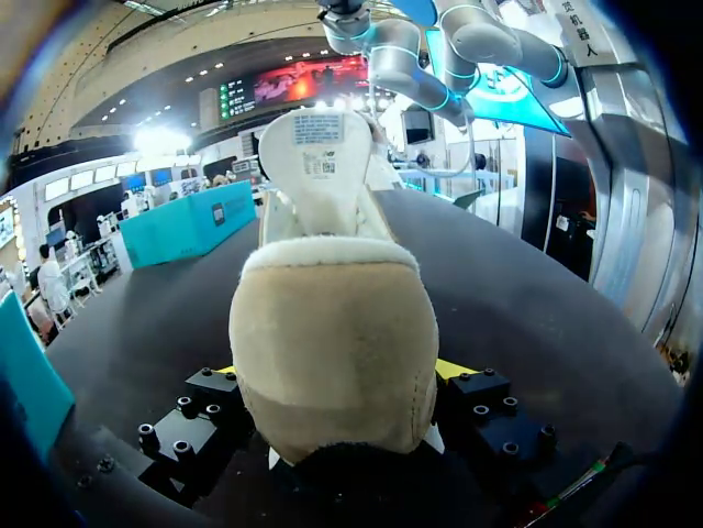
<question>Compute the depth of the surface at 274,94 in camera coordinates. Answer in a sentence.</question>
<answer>Relative to the camera, the surface at 274,94 sits at a depth of 4.787 meters.</answer>
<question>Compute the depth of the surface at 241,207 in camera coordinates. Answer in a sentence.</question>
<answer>Relative to the camera, the surface at 241,207 sits at a depth of 0.637 meters.</answer>
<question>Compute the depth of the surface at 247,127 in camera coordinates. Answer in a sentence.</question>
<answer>Relative to the camera, the surface at 247,127 sits at a depth of 5.359 meters.</answer>
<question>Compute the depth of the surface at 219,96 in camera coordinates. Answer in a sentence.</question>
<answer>Relative to the camera, the surface at 219,96 sits at a depth of 4.605 meters.</answer>
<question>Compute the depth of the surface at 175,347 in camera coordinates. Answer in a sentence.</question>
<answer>Relative to the camera, the surface at 175,347 sits at a depth of 0.184 meters.</answer>
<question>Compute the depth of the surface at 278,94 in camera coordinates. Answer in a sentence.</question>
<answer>Relative to the camera, the surface at 278,94 sits at a depth of 4.790 meters.</answer>
